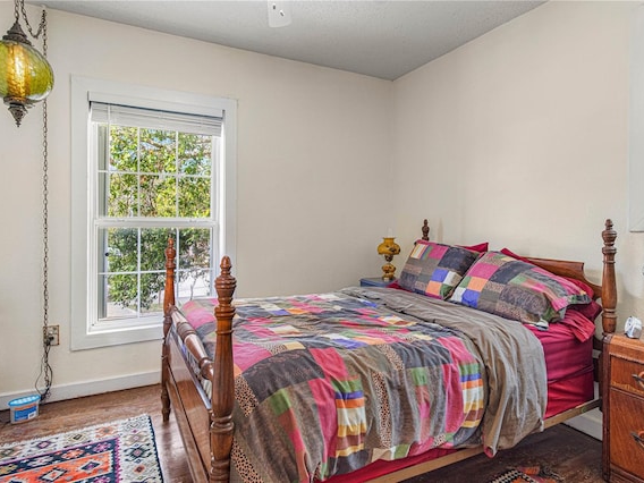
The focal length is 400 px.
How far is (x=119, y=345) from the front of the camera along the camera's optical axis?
9.75 ft

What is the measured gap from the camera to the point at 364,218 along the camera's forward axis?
3970 millimetres

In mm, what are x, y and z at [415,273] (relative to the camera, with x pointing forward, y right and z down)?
(2894, 673, 233)

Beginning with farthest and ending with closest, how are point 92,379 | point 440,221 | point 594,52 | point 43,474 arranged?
1. point 440,221
2. point 92,379
3. point 594,52
4. point 43,474

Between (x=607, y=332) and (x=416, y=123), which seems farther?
(x=416, y=123)

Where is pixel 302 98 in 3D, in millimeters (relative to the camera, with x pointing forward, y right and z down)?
(3625, -179, -1294)

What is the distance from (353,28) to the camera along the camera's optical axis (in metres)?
2.97

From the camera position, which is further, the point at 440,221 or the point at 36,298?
the point at 440,221

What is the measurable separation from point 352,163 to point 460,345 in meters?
2.49

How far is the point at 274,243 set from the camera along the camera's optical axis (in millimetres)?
3526

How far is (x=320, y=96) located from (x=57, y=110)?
2087 mm

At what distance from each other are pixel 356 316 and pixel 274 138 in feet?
6.45

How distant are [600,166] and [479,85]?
1158 millimetres

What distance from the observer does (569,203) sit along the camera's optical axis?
2.50 meters

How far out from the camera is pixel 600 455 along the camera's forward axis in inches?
84.9

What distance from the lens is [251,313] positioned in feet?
7.19

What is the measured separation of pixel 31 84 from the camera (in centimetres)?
210

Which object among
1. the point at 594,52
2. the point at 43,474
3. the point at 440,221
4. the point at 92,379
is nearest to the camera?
the point at 43,474

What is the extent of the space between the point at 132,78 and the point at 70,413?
2354 millimetres

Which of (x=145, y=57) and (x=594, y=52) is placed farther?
(x=145, y=57)

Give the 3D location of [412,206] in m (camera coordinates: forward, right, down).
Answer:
(3.82, 0.86, -0.33)

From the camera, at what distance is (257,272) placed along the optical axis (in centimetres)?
346

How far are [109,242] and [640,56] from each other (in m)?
3.56
